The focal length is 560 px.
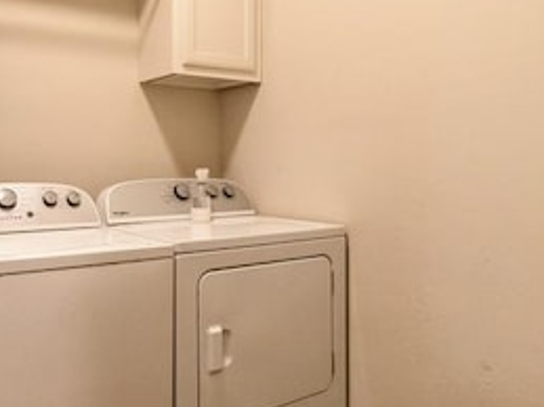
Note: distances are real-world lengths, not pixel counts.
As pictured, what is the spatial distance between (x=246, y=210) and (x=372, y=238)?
0.63 meters

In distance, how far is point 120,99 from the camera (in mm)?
2336

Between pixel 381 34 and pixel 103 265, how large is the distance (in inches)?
47.3

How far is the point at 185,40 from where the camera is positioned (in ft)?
7.14

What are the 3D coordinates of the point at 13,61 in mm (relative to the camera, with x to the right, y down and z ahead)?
(-993, -544, 2016)

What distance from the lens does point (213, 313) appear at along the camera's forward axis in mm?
1680

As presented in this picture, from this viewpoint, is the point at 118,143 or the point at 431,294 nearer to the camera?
the point at 431,294

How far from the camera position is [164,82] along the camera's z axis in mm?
2402

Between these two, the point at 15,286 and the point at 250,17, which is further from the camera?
the point at 250,17

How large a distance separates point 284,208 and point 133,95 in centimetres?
81

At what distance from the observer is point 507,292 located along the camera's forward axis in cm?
169

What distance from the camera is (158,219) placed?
2124 mm

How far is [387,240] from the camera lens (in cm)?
197

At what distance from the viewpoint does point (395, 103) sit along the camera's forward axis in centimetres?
192

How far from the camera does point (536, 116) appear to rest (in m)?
1.61

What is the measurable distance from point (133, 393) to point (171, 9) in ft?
4.78

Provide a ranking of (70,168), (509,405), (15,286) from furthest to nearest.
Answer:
(70,168) → (509,405) → (15,286)

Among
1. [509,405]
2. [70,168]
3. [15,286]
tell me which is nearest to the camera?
[15,286]

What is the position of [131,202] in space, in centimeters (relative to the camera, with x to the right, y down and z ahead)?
(-54, -1, 208)

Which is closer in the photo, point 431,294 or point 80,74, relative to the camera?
point 431,294

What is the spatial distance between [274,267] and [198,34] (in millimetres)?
1002

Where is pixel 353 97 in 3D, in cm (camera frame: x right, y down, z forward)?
(27, -38, 205)

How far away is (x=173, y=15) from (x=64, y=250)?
45.6 inches
